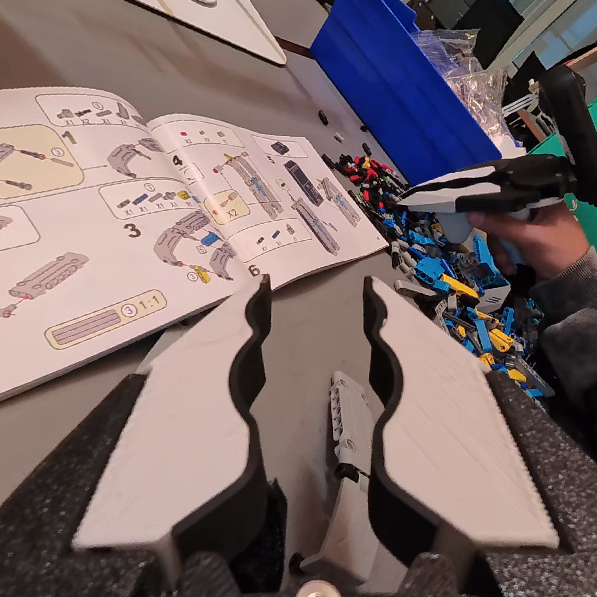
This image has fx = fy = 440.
Query: Judging from the image, how far is the light grey beam assembly near (347, 416) from the open instruction booklet near (27, 240) in inches? Digits only.
Result: 6.3
Query: Which of these two is further from the camera: point (216, 122), the light grey beam assembly near (347, 416)?
Result: point (216, 122)
Query: For this photo, is the open instruction booklet near (27, 240) or point (514, 285) closer to the camera?
Result: open instruction booklet near (27, 240)
Query: quick check: point (398, 10) or point (398, 118) closer to cam?
Result: point (398, 118)
Query: Depth reading at point (298, 11) in inches? Digits only.
Result: 25.8
Query: Find the distance between point (398, 10) and point (480, 187). Answer in inches. Digits only.
Result: 14.4
Query: How far apart are point (216, 122) and point (205, 61) in real space, point to point in inches? Digits only.
Result: 4.2
Query: Distance of point (480, 187) from the lens in inches? Digits only.
Result: 16.4
